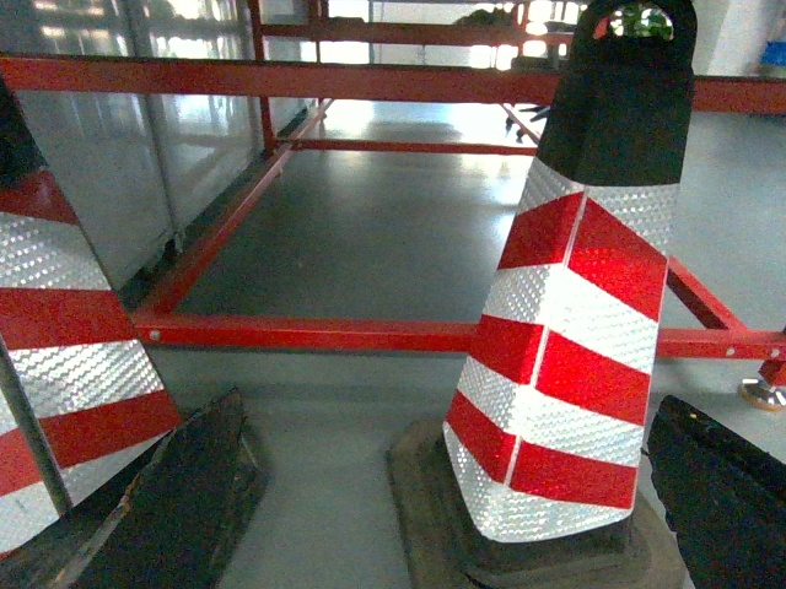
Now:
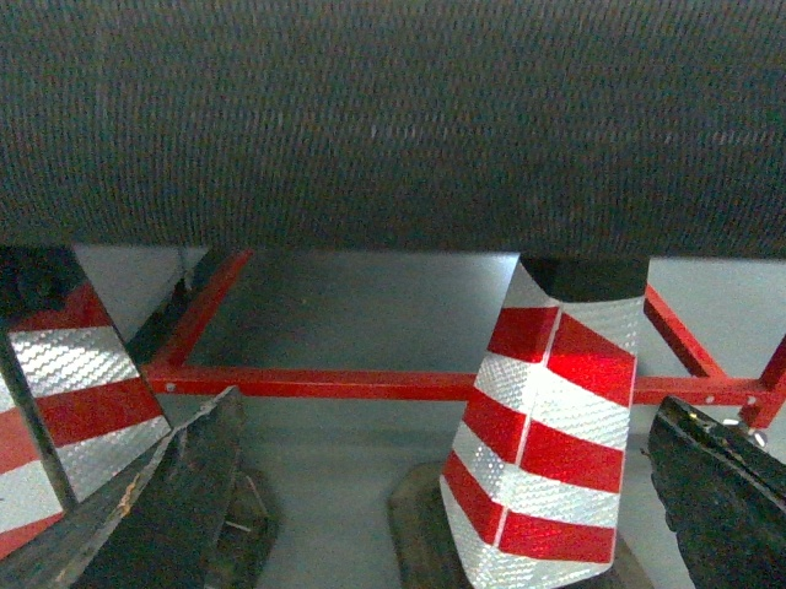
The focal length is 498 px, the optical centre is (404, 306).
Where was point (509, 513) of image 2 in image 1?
[522, 444]
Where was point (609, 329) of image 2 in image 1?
[640, 221]
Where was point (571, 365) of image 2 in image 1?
[596, 264]
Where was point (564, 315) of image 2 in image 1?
[589, 202]
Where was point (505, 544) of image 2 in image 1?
[517, 481]
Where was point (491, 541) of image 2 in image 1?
[502, 479]
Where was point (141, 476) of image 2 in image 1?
on the gripper
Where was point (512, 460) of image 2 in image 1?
[527, 381]
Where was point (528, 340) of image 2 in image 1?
[547, 237]
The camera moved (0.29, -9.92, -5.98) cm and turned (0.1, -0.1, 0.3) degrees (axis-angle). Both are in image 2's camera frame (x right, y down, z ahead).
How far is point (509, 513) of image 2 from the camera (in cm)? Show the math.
Same point in image 1: (522, 444)
Lens distortion: small
Without the rotation = (522, 444) rotated by (-0.1, 0.1, -0.3) degrees = (524, 444)
Disparity in y = 444 - 513 = -69 px
Pixels from centre = 444 - 306 = 138 px
Depth = (focal length * move down - pixels from centre * move ahead) / disparity = (498 * (-9.92) - 138 * (-5.98)) / (-69) = (-4940.16 - (-825.24)) / (-69) = -4114.92 / (-69) = 59.6 cm
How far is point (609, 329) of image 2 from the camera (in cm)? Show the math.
Same point in image 1: (640, 221)
Lens distortion: small
Without the rotation = (640, 221) rotated by (-0.1, 0.1, -0.3) degrees = (641, 221)
Disparity in y = 221 - 329 = -108 px
Pixels from centre = 221 - 306 = -85 px
Depth = (focal length * move down - pixels from centre * move ahead) / disparity = (498 * (-9.92) - (-85) * (-5.98)) / (-108) = (-4940.16 - 508.3) / (-108) = -5448.46 / (-108) = 50.4 cm
